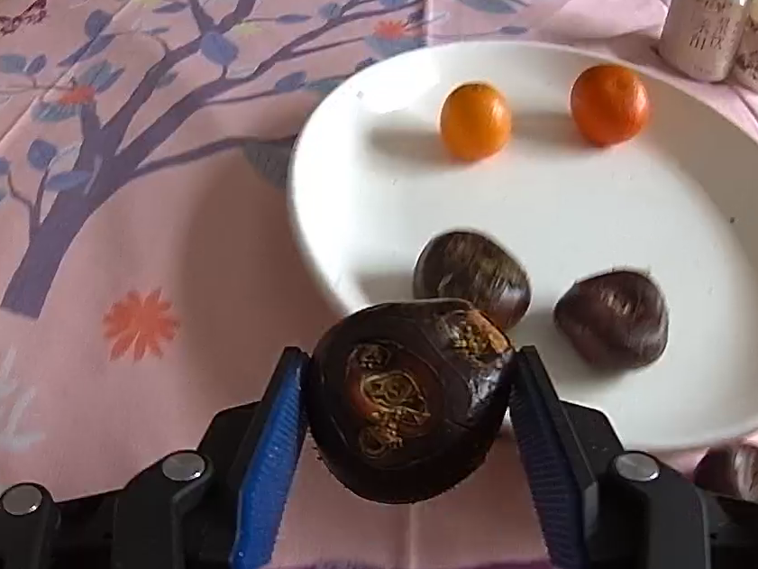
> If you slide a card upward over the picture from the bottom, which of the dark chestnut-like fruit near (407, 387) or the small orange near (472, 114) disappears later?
The small orange.
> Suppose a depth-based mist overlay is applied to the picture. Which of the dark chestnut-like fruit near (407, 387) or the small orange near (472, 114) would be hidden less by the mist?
The dark chestnut-like fruit.
